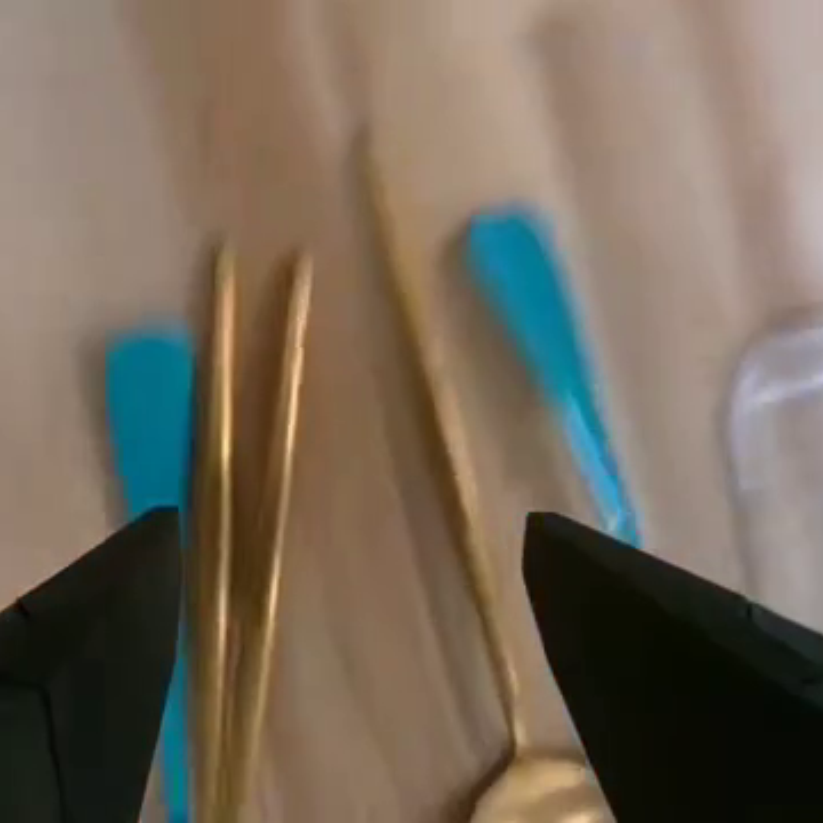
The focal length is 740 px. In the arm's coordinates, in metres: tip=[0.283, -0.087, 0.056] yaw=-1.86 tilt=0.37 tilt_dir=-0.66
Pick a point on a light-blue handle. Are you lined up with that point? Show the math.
Light-blue handle: at (508, 248)
Where the gripper would land: (307, 483)
Gap right in the picture ~ 0.049 m
Gap up in the picture ~ 0.057 m
Picture right, in the arm's axes = (cos(yaw), sin(yaw)) = (cos(-1.86), sin(-1.86)) = (-0.285, -0.958)
Picture up, in the arm's axes = (-sin(yaw), cos(yaw)) = (0.958, -0.285)
Move = gap right * picture right + gap up * picture up = 0.049 * (-0.285, -0.958) + 0.057 * (0.958, -0.285) = (0.041, -0.063) m
Goal = tip + move = (0.283, -0.087) + (0.041, -0.063) = (0.324, -0.150) m
Length of the move = sqrt(0.041**2 + (-0.063)**2) = 0.075 m
Lined up (within 0.02 m)? 0.075 >= 0.02, so no
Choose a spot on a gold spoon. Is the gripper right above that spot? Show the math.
Gold spoon: at (545, 789)
Where the gripper would land: (307, 483)
Gap right in the picture ~ 0.063 m
Gap up in the picture ~ -0.081 m
Picture right, in the arm's axes = (cos(yaw), sin(yaw)) = (cos(-1.86), sin(-1.86)) = (-0.285, -0.958)
Picture up, in the arm's axes = (-sin(yaw), cos(yaw)) = (0.958, -0.285)
Move = gap right * picture right + gap up * picture up = 0.063 * (-0.285, -0.958) + (-0.081) * (0.958, -0.285) = (-0.096, -0.037) m
Goal = tip + move = (0.283, -0.087) + (-0.096, -0.037) = (0.187, -0.124) m
Length of the move = sqrt((-0.096)**2 + (-0.037)**2) = 0.103 m
Lined up (within 0.02 m)? 0.103 >= 0.02, so no
